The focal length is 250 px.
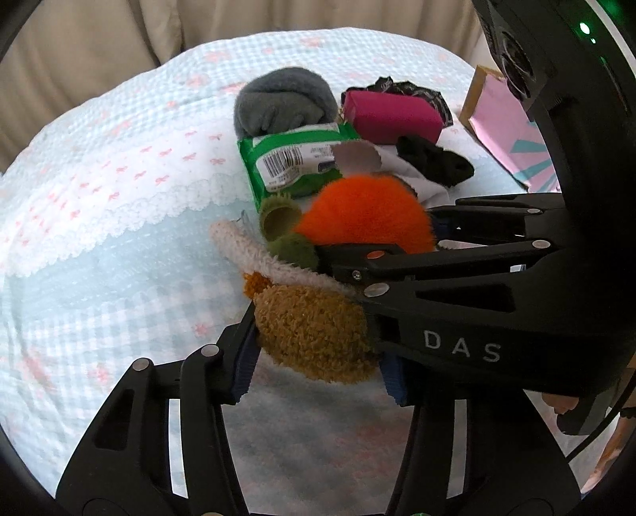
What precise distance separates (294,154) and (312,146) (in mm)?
16

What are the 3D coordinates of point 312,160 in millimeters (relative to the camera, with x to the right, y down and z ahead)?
(-3, -65, 174)

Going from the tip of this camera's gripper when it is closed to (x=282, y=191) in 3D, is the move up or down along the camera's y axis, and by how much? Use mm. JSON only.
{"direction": "up", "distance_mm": 76}

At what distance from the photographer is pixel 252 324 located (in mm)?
94

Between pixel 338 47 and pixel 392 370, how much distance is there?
0.58 m

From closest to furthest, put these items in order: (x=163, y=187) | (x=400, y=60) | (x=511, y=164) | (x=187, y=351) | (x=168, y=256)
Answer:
(x=187, y=351) → (x=168, y=256) → (x=163, y=187) → (x=511, y=164) → (x=400, y=60)

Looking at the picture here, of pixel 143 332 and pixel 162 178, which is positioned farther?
pixel 162 178

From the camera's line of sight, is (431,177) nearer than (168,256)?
No

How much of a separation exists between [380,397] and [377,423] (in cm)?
1.5

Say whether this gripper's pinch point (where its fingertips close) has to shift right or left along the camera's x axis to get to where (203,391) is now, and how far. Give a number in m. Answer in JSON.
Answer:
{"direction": "left", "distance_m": 0.033}

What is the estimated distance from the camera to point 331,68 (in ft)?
1.10

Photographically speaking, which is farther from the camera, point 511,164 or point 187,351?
point 511,164

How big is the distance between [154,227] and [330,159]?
0.15m

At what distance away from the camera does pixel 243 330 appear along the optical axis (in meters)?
0.09

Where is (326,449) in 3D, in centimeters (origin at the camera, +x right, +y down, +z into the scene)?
(0.5, 10.1, 9.2)

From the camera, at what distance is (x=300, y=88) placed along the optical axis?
0.585ft

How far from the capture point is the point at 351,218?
0.11m

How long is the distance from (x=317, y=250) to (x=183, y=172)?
0.534 feet

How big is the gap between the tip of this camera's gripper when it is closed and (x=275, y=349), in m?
0.05

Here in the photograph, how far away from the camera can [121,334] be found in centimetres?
11.4

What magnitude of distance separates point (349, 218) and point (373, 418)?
10.5cm

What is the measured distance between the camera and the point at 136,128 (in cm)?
23.4

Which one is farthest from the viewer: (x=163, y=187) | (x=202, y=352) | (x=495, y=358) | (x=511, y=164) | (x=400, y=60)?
(x=400, y=60)

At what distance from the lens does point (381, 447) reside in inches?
3.64

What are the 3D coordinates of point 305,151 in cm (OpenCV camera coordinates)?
(-0.9, -7.3, 17.5)

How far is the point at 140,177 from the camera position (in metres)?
0.19

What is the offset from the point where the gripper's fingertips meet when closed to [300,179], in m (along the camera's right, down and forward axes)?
(-0.012, -0.085, 0.044)
